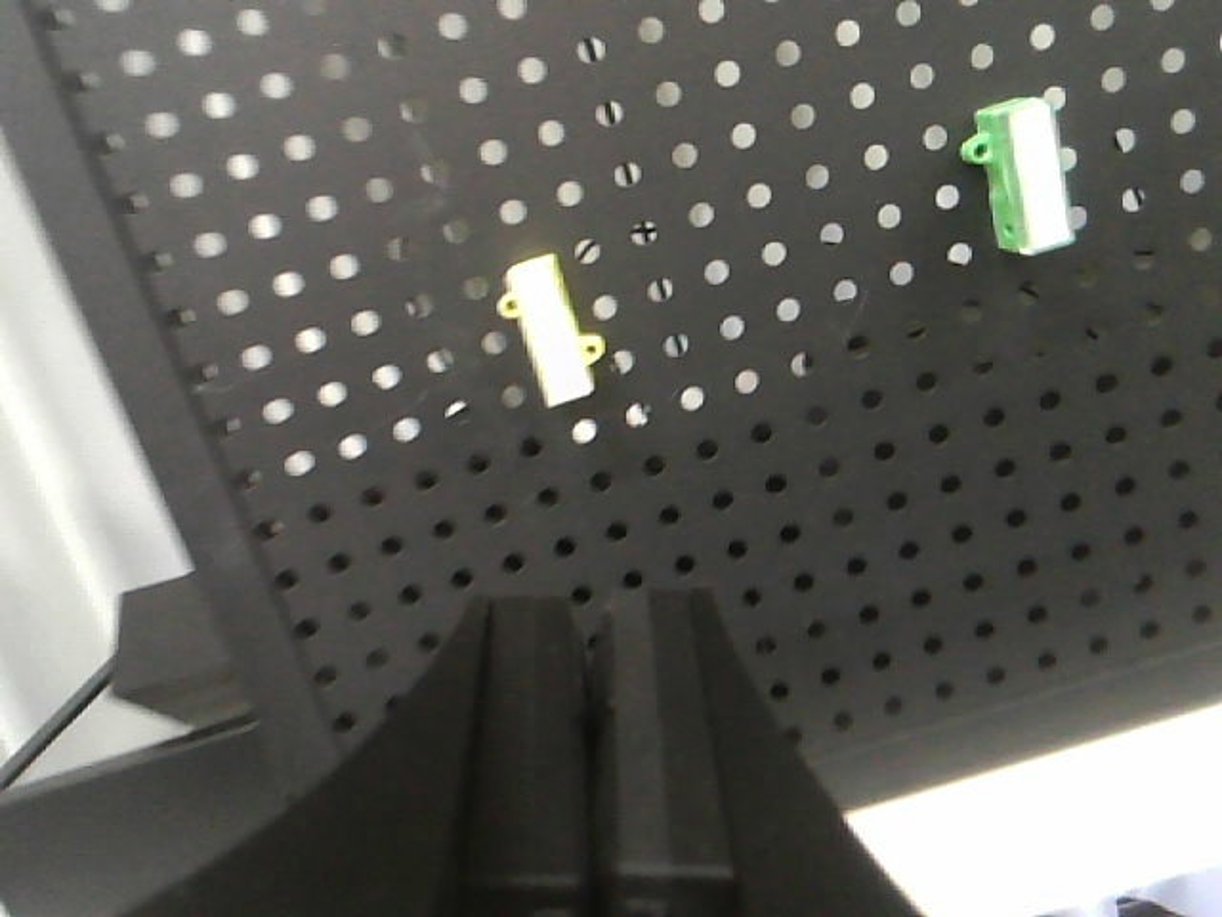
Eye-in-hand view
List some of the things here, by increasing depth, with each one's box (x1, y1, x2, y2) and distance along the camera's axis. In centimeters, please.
1. yellow plastic holder: [498, 254, 605, 409], 23.8 cm
2. black perforated metal panel: [48, 0, 1222, 799], 25.3 cm

